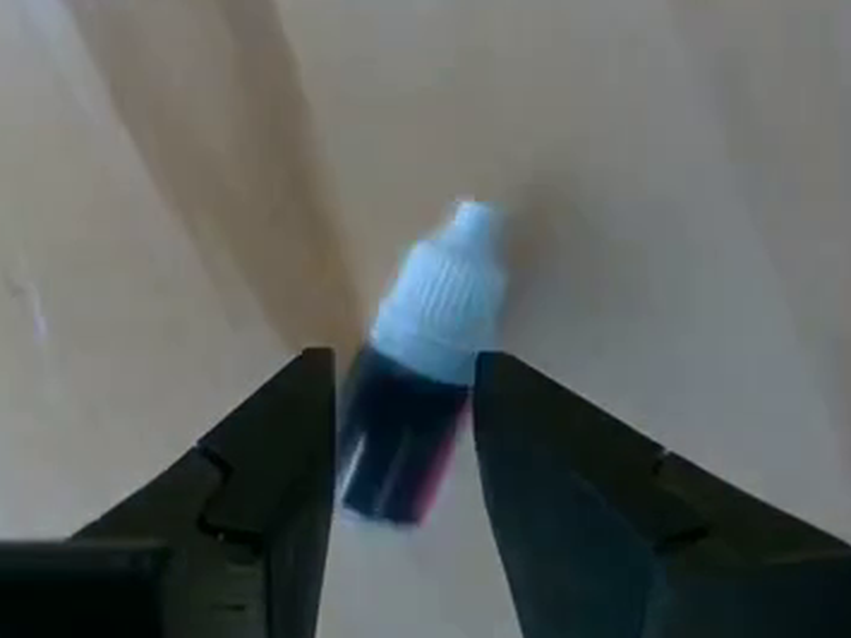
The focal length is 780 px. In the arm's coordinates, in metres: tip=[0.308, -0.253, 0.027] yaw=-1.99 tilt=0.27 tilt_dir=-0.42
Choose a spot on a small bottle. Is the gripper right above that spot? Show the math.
Small bottle: at (420, 351)
Going straight down, the gripper lands at: (412, 378)
Error right in the image ≈ 0.002 m
Error up in the image ≈ 0.004 m
Image right, in the arm's axes = (cos(yaw), sin(yaw)) = (cos(-1.99), sin(-1.99)) = (-0.407, -0.913)
Image up, in the arm's axes = (-sin(yaw), cos(yaw)) = (0.913, -0.407)
Move = error right × image right + error up × image up = 0.002 × (-0.407, -0.913) + 0.004 × (0.913, -0.407) = (0.003, -0.003) m
Goal = tip + move = (0.308, -0.253) + (0.003, -0.003) = (0.311, -0.256) m
Distance to move = √(0.003² + (-0.003)²) = 0.004 m
Lined up (within 0.02 m)? 0.004 < 0.02, so yes
